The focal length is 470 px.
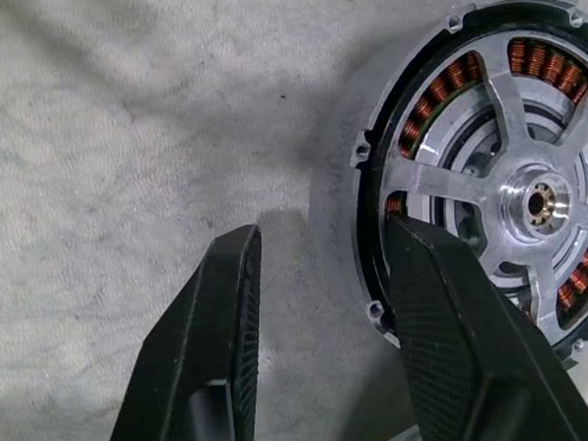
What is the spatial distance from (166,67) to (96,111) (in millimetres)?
20

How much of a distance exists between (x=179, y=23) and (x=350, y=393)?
11.0 centimetres

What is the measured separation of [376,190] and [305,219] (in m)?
0.030

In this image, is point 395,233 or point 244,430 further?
point 395,233

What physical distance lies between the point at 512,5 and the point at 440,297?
7.9 cm

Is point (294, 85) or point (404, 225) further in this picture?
point (294, 85)

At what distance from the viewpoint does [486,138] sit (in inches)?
4.44

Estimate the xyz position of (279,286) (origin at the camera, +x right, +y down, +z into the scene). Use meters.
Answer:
(-0.004, 0.018, 0.127)

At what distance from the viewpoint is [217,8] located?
11.4cm

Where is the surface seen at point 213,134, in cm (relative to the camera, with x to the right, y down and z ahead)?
(-2.0, -2.2, 11.7)

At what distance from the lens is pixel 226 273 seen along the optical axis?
0.247 feet

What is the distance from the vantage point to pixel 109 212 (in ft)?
0.365

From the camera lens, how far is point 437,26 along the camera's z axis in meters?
0.104

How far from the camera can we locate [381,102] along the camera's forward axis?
10.0 cm

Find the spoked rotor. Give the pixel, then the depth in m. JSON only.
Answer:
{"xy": [523, 206], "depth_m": 0.108}

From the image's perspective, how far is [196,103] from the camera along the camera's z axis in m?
0.115

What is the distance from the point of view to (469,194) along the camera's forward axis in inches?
4.26
